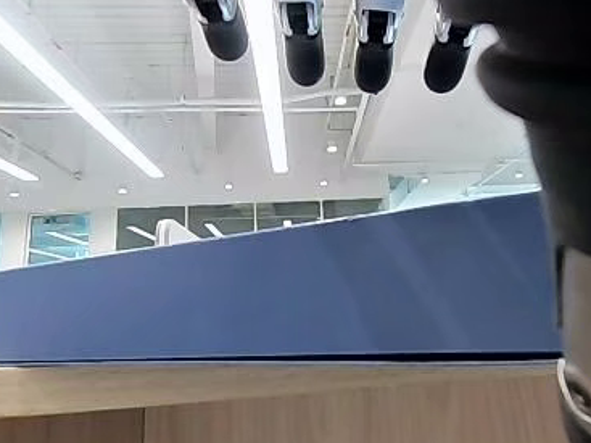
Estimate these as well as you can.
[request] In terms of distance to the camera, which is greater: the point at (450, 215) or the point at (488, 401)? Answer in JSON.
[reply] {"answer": "point at (488, 401)"}
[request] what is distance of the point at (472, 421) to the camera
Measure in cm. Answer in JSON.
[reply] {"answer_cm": 46.2}
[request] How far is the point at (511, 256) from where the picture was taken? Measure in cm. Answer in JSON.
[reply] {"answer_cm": 12.8}
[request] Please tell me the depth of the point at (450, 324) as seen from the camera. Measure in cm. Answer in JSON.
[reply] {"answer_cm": 13.2}
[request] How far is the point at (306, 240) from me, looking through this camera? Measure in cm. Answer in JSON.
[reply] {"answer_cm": 15.7}
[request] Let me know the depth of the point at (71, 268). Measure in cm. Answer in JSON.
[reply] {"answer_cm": 19.8}
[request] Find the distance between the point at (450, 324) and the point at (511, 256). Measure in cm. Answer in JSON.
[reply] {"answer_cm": 2.4}
